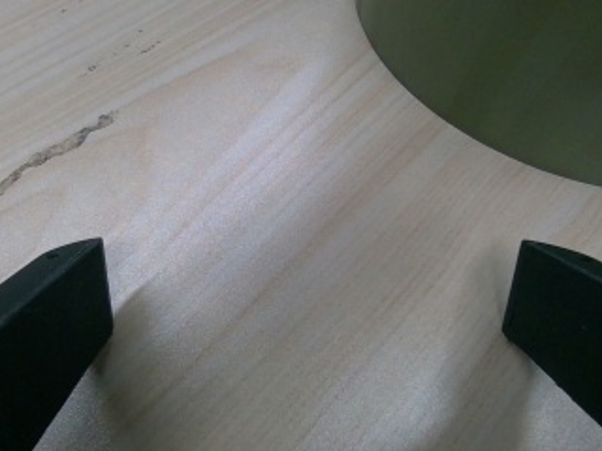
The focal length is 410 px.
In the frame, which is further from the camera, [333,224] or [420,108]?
[420,108]

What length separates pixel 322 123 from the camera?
0.125 m

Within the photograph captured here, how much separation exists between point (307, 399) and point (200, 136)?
0.257 feet

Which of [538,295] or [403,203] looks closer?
[538,295]

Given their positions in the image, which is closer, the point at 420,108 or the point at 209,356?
the point at 209,356

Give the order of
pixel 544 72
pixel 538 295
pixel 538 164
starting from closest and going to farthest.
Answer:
pixel 538 295 → pixel 544 72 → pixel 538 164

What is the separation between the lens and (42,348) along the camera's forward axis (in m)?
0.062

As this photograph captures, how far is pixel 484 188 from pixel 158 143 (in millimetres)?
94

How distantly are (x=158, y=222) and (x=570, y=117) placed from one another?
10.8 centimetres

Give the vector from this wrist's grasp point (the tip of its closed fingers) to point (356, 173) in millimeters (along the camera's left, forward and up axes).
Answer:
(-14, 4, 22)

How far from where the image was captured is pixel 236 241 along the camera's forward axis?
106 millimetres

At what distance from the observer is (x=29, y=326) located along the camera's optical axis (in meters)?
0.059

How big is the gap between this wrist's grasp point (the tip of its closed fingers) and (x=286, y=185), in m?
0.020

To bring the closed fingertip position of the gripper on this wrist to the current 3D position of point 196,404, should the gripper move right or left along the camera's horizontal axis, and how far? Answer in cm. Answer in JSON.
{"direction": "left", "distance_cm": 2.4}

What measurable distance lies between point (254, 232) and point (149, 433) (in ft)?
0.172

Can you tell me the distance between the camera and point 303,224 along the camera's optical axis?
109mm

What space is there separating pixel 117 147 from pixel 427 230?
0.298ft

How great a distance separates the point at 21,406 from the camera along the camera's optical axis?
5.7 centimetres

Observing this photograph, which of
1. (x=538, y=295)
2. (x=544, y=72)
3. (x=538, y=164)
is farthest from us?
(x=538, y=164)

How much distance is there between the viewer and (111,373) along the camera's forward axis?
0.089 m

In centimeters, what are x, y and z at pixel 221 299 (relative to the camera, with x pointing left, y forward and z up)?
(2.0, 9.8, -1.8)

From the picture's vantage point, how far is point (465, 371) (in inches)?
3.76

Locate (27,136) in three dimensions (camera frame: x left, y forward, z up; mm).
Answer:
(82, 116, 27)

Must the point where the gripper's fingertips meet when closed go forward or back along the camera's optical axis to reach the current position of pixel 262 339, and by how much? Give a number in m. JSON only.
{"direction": "back", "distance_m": 0.019}

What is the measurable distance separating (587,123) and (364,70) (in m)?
0.064

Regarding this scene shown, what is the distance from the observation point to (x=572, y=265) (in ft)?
0.240

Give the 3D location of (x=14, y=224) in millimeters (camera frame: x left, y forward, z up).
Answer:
(76, 103, 0)
